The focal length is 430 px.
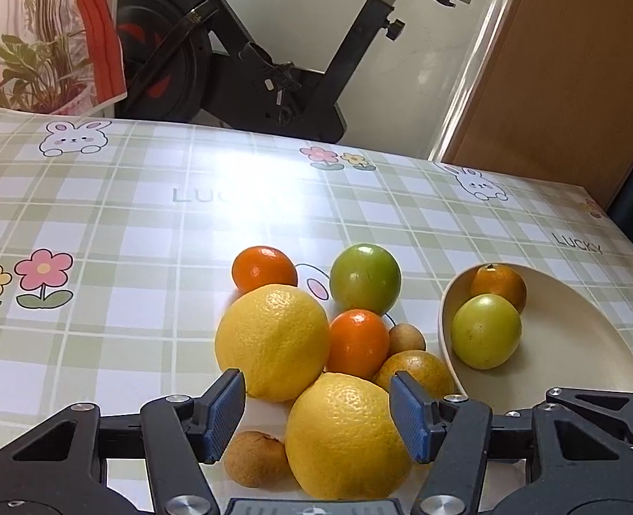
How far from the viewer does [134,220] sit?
0.980 feet

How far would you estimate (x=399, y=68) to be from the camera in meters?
1.242

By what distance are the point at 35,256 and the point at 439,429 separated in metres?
0.267

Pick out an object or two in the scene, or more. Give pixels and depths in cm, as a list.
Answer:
- glossy checked vinyl cloth [104,245]: 27.2 cm

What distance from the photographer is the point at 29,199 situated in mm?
286

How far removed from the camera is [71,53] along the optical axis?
2.756ft

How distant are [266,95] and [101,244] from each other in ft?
2.828

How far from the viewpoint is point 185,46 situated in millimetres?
1000

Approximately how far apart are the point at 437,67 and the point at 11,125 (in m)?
1.190

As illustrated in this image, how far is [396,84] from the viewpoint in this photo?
4.184 ft

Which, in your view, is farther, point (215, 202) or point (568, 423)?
point (215, 202)

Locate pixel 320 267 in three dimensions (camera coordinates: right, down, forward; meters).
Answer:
(0.003, 0.007, 0.311)

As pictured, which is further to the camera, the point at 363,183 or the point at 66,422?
the point at 363,183

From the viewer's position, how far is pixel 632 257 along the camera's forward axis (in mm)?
487

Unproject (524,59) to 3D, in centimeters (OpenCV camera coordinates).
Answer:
(32.2, -31.2, 56.8)

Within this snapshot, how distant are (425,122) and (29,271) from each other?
1.310 metres

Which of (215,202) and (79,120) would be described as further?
(79,120)

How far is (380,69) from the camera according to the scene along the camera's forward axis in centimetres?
125.2
